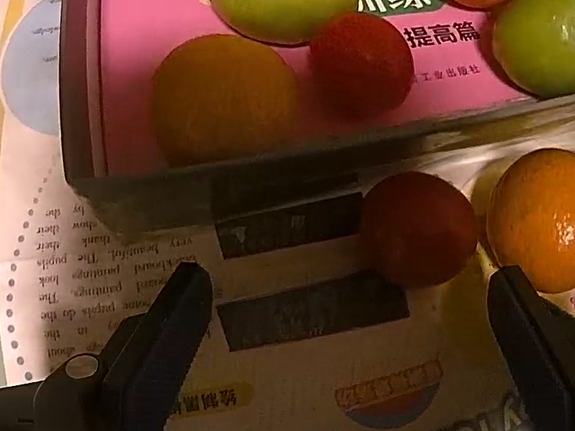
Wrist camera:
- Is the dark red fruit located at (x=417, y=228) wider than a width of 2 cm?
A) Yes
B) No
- A
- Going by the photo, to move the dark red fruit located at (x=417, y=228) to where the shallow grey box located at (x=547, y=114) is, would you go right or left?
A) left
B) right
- B
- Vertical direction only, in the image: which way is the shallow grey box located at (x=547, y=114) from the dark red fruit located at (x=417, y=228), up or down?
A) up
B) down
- A
